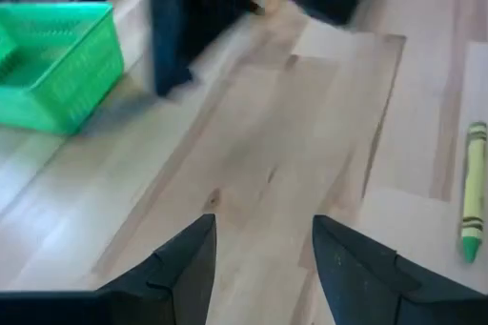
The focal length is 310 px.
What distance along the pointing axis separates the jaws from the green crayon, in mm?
56 mm.
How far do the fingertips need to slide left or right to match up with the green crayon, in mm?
Right 117 mm.
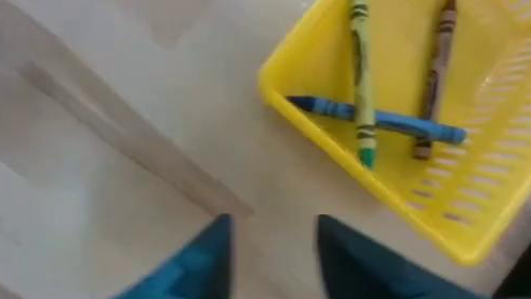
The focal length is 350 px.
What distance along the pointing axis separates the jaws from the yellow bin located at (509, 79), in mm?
91 mm.
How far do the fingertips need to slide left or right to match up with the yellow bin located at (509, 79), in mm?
Right 125 mm.
